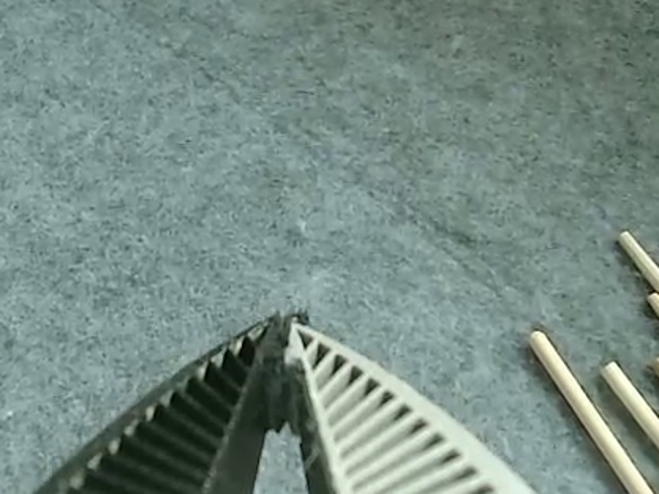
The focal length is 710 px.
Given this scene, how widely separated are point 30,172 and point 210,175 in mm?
65

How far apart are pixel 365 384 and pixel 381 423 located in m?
0.01

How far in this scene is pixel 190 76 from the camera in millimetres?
282

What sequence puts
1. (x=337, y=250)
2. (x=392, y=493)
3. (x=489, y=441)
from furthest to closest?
(x=337, y=250) > (x=489, y=441) > (x=392, y=493)

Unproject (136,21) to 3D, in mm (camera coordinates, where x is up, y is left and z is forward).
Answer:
(95, 81, 295)

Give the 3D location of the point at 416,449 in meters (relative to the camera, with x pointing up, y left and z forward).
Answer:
(-0.027, -0.012, 0.097)

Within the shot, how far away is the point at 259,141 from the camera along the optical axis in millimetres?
268

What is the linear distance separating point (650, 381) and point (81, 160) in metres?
0.21

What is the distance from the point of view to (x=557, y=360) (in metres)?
0.23

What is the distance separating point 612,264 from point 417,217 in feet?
0.22

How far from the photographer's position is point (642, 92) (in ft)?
0.94

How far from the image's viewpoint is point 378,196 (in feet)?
0.85

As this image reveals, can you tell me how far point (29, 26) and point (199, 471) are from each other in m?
0.25

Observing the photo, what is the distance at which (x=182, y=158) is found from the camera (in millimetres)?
263

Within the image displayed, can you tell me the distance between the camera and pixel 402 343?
9.14 inches

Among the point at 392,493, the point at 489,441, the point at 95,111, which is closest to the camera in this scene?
the point at 392,493

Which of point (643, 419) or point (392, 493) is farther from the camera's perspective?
point (643, 419)

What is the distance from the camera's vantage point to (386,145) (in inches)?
10.61

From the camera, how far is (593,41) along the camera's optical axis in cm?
30.0

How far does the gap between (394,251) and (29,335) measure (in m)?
0.12

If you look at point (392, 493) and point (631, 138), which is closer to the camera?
point (392, 493)

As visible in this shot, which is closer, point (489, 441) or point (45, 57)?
point (489, 441)

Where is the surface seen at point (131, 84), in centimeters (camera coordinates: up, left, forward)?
(6.4, 7.8, 27.8)
